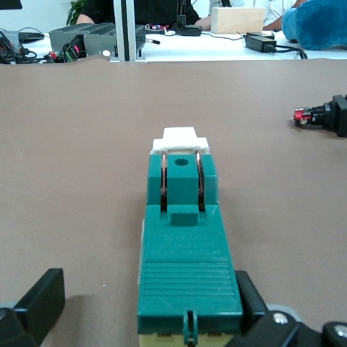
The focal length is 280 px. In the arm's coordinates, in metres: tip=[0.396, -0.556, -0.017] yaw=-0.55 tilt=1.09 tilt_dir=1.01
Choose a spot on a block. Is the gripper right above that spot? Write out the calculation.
Block: at (185, 241)
Where the gripper would land: (146, 286)
Error right in the image ≈ 0.021 m
Error up in the image ≈ -0.002 m
Image right, in the arm's axes = (cos(yaw), sin(yaw)) = (cos(-0.55), sin(-0.55)) = (0.853, -0.523)
Image up, in the arm's axes = (-sin(yaw), cos(yaw)) = (0.523, 0.853)
Move = error right × image right + error up × image up = 0.021 × (0.853, -0.523) + (-0.002) × (0.523, 0.853) = (0.017, -0.013) m
Target = tip + move = (0.396, -0.556) + (0.017, -0.013) = (0.413, -0.569) m
Distance to move = √(0.017² + (-0.013)²) = 0.021 m
Lined up (within 0.02 m)? 0.021 ≥ 0.02, so no
